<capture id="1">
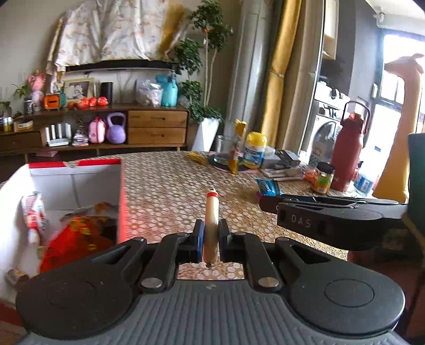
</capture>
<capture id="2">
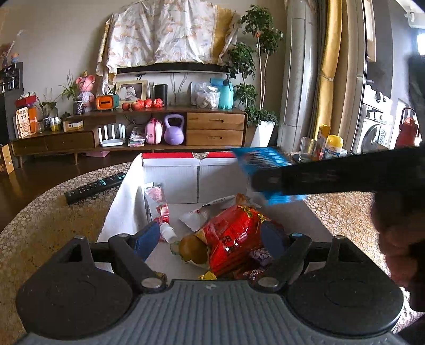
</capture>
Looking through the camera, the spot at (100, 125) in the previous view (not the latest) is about 1.42 m away.
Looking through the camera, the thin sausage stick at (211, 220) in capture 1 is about 0.14 m away.
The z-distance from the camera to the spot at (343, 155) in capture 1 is 0.53 m.
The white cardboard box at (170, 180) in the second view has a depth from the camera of 0.36 m.
